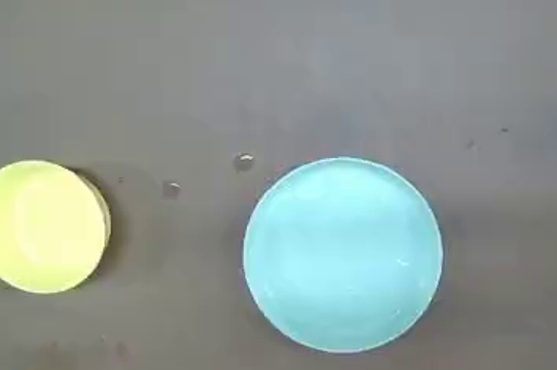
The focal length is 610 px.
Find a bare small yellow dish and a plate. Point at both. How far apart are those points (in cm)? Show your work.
Bare small yellow dish: pixel (40, 217), depth ≈ 57.4 cm
Plate: pixel (342, 249), depth ≈ 58.2 cm
Gap in the image plane ≈ 28.6 cm
Depth gap = 58.2 - 57.4 = 0.8 cm
Total distance = √(gap in the image plane² + depth gap²) = √(28.6² + 0.8²) = 28.6 cm
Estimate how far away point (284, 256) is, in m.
0.583
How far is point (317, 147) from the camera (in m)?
0.567
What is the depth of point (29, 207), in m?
0.572
